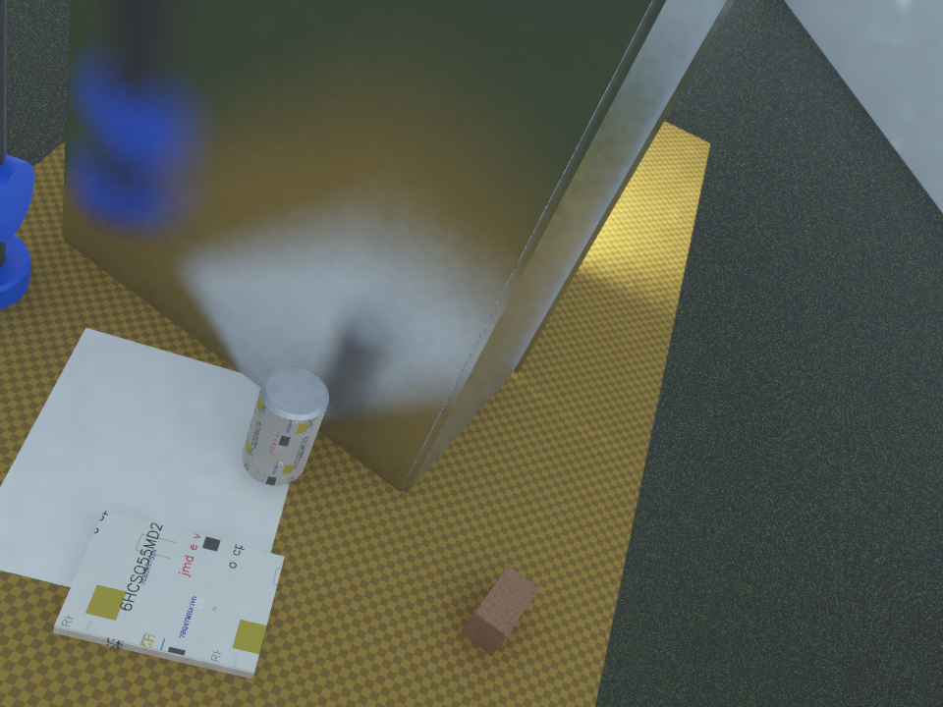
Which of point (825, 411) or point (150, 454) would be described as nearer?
point (150, 454)

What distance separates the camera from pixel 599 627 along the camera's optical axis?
100.2 centimetres

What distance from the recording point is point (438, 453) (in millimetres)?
1052

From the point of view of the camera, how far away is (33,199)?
3.695 feet

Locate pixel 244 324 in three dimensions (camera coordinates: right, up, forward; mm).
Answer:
(-243, 31, 1013)

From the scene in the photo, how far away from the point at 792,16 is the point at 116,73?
4.18 metres

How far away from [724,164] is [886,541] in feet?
4.87

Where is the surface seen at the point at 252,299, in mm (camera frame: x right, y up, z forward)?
(-226, 55, 983)

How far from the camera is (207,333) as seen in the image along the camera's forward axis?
105.4cm

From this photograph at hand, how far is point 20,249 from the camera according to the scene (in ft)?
3.37

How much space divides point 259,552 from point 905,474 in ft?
6.97

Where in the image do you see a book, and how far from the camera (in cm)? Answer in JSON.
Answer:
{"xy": [172, 595], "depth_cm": 85.7}

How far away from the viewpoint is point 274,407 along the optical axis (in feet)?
2.94

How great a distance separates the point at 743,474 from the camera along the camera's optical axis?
2.33 m

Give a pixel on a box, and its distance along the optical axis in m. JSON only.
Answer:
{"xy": [499, 611], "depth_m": 0.922}

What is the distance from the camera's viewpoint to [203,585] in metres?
0.87

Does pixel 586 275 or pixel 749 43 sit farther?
pixel 749 43

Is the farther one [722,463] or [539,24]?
[722,463]

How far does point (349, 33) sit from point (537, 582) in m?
0.59
